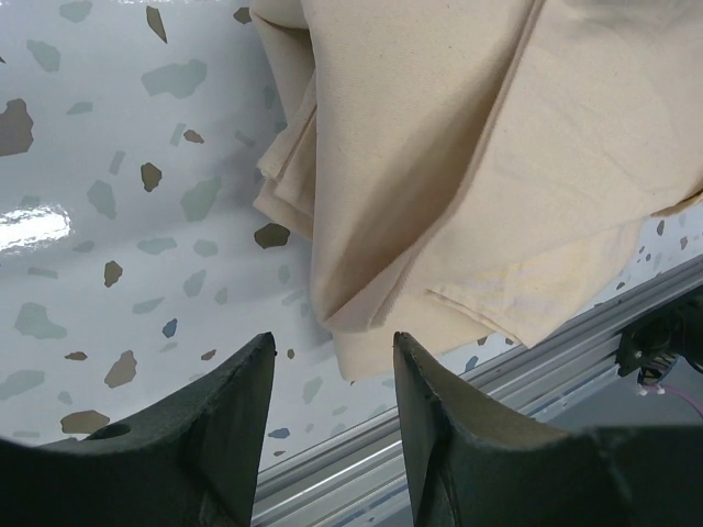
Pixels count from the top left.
[request] How far away from the viewer does the surface at [299, 425] sit?
[reply] 11.5 inches
[request] Work out how far the surface at [379, 99] is from the camera's viewpoint.
[reply] 5.9 inches
[request] How much is the distance from the surface at [121, 37] to the surface at [538, 284]?
[reply] 9.2 inches
[request] Depth difference? the surface at [571, 232] vs. the surface at [453, 480].
[reply] 5.6 inches
[request] For this image, determine the depth of the surface at [538, 284].
[reply] 9.7 inches
